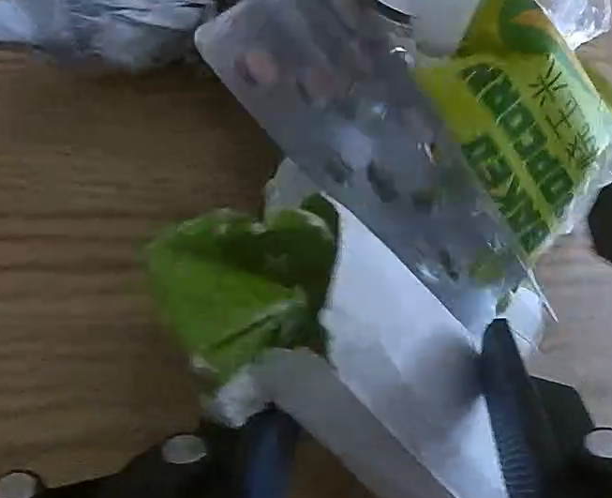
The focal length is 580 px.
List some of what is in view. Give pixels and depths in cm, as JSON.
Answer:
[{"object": "white carton", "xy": [414, 414], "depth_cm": 10.5}]

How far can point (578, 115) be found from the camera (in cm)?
14.6

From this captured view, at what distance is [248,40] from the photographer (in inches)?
5.10

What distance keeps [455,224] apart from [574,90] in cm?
5.4

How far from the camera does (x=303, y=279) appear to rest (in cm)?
10.7

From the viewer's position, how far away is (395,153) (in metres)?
0.136

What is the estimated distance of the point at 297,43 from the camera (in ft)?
0.430

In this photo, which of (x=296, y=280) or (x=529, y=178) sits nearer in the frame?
(x=296, y=280)

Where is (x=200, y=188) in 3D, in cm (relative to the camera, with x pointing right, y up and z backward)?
(-3.1, 1.7, -16.4)

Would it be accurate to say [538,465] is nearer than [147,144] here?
Yes

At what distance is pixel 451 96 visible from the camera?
14.0 cm

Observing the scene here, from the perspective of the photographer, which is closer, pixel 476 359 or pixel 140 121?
pixel 476 359

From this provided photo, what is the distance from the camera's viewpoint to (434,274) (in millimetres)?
140

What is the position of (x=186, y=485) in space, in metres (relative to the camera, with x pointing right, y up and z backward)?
(-0.018, -0.034, -0.078)

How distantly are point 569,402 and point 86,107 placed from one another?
14.8 centimetres

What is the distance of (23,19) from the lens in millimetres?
123

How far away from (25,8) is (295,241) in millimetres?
90

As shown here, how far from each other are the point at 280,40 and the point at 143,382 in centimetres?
8.9
